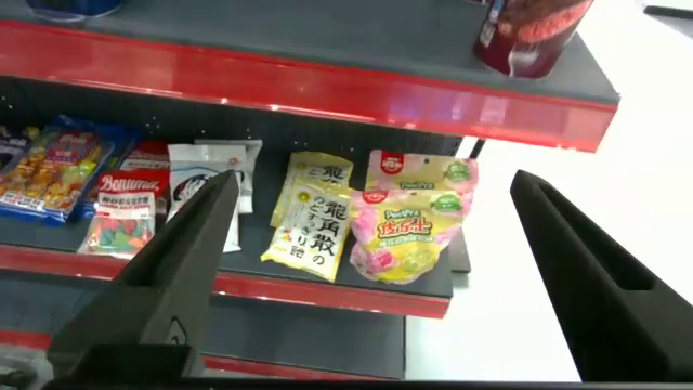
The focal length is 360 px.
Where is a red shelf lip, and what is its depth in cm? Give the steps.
Location: (88, 59)
Endpoints: (301, 114), (309, 61)
Apparent size = sqrt((309 - 301)^2 + (114 - 61)^2) = 54 px
True size: about 4.1 cm
Depth = focal length * true size / apparent size = 360 * 4.1 / 54 = 27.3 cm
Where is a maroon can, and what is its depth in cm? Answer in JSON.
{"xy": [527, 28], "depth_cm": 25.6}
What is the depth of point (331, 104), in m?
0.286
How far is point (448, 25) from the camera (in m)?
0.332
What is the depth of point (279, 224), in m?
0.658
